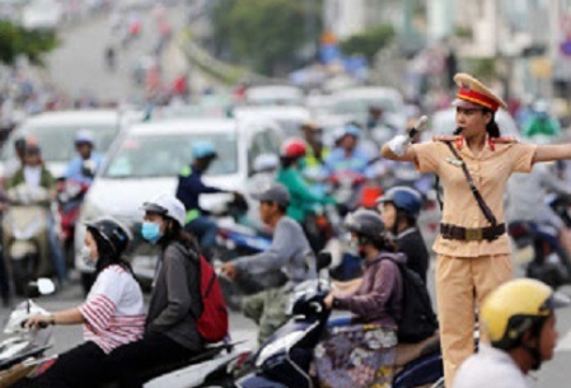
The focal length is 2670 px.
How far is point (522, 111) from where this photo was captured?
194ft

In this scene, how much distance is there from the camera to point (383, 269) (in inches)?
564

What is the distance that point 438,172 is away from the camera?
44.3 ft

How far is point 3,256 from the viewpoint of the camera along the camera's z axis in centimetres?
2602

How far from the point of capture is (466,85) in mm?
13195

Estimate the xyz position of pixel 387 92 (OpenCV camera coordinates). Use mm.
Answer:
(2267, -2267, 59520)

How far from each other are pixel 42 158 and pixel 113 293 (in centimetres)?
1629

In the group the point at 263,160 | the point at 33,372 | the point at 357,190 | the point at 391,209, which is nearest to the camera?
the point at 33,372

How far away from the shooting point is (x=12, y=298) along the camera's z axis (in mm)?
26100

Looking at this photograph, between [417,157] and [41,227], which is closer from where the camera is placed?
[417,157]

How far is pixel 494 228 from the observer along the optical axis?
13.5m

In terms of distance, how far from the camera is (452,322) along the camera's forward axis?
531 inches

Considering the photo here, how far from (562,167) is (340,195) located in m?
2.74

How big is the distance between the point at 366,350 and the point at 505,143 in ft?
4.67

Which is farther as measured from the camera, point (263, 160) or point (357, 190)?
point (357, 190)

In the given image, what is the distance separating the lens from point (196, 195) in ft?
75.3

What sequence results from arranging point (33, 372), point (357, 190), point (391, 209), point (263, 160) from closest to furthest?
point (33, 372)
point (391, 209)
point (263, 160)
point (357, 190)

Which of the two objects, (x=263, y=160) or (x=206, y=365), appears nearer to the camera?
(x=206, y=365)

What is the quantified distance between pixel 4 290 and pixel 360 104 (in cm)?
3097

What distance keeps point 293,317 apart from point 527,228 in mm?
9960

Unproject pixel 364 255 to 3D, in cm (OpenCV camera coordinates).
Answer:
(43, 33, 1463)

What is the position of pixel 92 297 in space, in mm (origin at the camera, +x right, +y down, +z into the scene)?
(-961, 512, 13310)

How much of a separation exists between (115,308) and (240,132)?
14.4 metres
